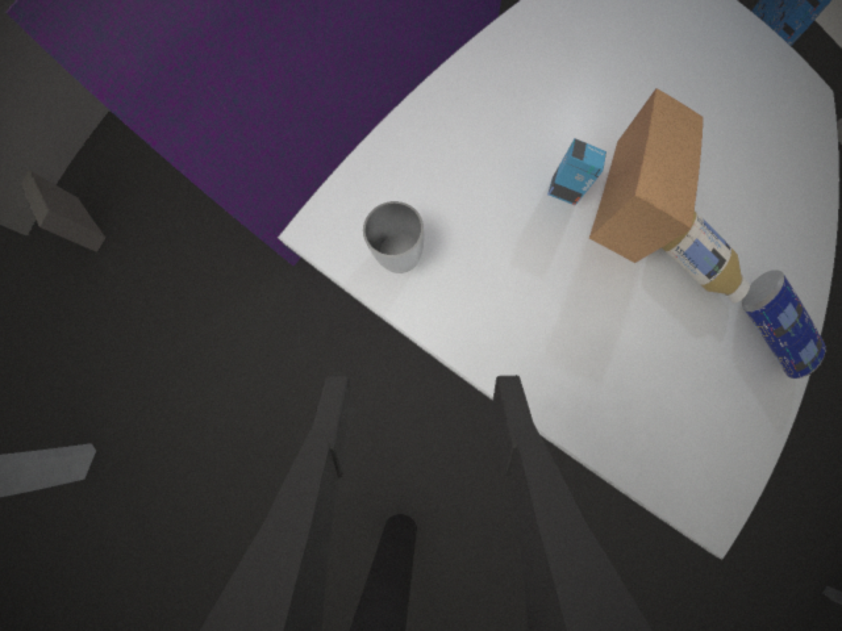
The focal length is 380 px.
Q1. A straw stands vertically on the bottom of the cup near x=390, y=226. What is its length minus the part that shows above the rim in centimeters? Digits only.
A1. 6

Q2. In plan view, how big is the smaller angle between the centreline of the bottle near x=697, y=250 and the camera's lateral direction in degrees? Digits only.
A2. 38

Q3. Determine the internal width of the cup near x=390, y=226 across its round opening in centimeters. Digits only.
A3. 4

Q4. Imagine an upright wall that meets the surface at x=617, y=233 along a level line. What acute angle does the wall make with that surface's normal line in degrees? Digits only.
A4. 90

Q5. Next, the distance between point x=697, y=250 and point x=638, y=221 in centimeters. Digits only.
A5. 9

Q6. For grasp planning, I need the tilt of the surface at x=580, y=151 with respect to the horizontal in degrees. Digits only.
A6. 1

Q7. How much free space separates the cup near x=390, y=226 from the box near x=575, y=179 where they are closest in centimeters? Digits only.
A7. 14

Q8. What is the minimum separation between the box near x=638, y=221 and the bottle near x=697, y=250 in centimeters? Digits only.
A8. 1

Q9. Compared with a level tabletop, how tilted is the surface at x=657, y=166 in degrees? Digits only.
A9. 0

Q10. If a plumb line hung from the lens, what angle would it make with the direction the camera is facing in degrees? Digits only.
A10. 9

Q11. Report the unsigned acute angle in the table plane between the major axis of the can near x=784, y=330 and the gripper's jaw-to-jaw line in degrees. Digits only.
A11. 46

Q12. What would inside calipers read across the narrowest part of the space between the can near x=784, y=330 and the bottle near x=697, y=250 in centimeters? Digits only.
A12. 2

